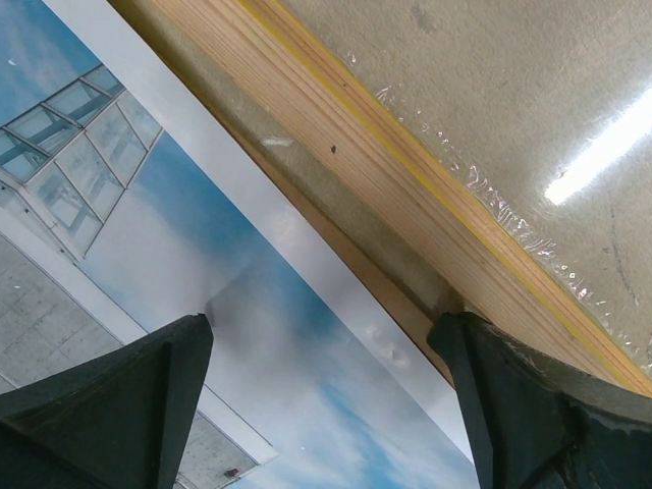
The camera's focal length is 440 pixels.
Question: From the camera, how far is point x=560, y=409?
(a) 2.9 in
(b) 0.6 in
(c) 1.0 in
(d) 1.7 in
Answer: (a) 2.9 in

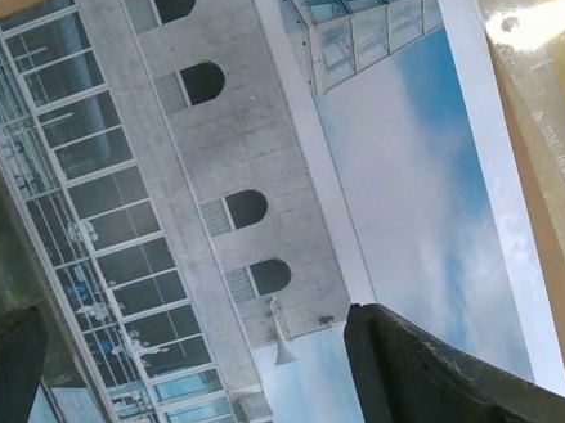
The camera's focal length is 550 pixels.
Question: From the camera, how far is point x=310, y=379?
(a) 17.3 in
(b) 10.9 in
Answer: (b) 10.9 in

